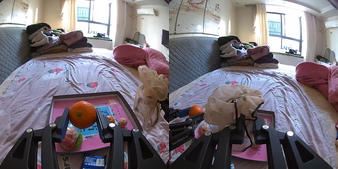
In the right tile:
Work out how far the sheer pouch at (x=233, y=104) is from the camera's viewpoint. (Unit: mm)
96 millimeters.
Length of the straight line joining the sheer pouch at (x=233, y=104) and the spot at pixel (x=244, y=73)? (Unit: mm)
808 millimeters.
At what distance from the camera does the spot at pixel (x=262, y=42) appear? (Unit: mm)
2333 millimeters.
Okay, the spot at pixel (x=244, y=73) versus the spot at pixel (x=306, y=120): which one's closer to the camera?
The spot at pixel (x=306, y=120).
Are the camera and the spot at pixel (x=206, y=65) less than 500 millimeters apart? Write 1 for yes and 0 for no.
0
